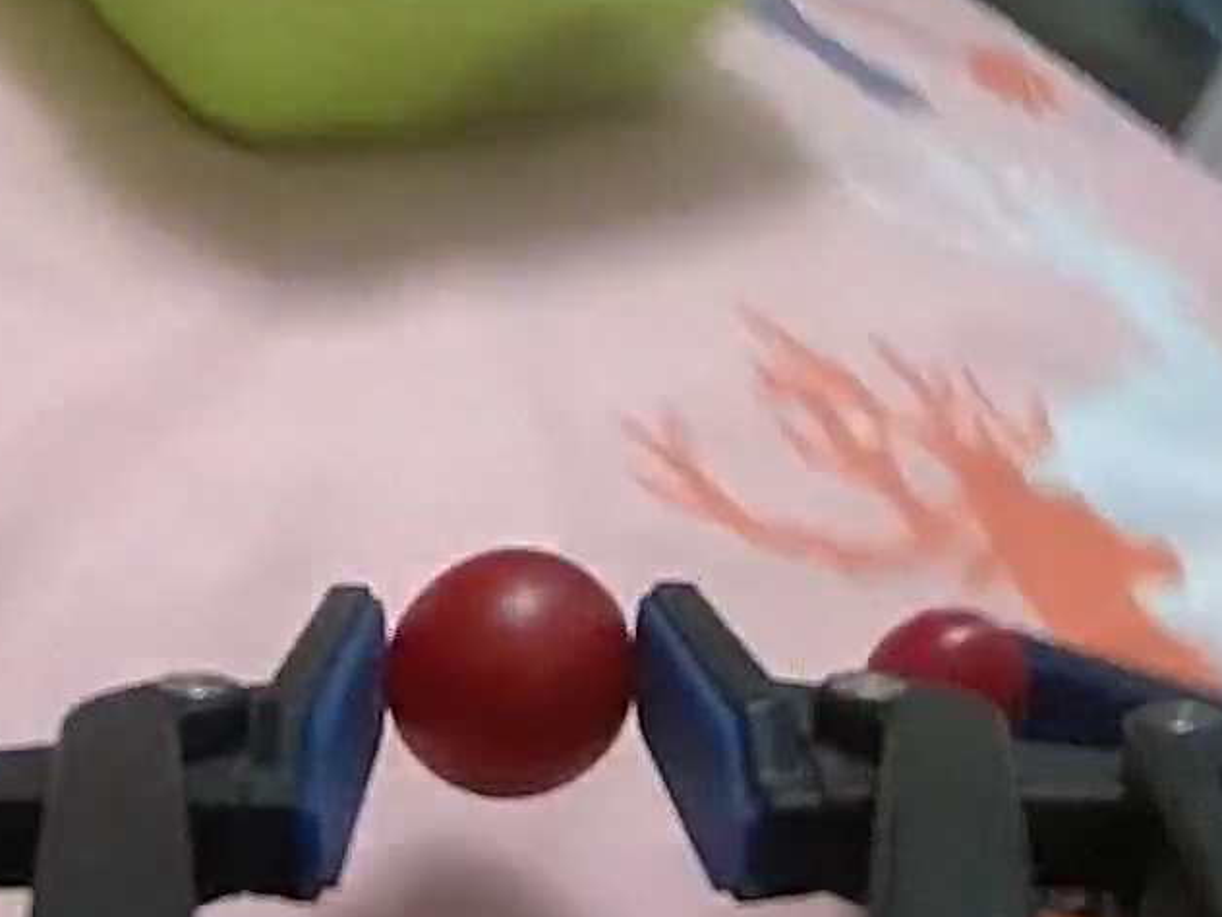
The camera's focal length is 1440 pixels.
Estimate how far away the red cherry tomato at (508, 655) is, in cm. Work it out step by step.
Physical span ≈ 2.5 cm
Opposite edges: (508, 548), (508, 799)
Apparent span = 799 − 548 = 251 px
Distance from the camera = focal length × physical span / apparent span = 1440 × 2.5 / 251 = 14.3 cm
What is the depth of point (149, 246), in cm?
25.2
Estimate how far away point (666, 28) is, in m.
0.322
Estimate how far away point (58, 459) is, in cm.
20.4
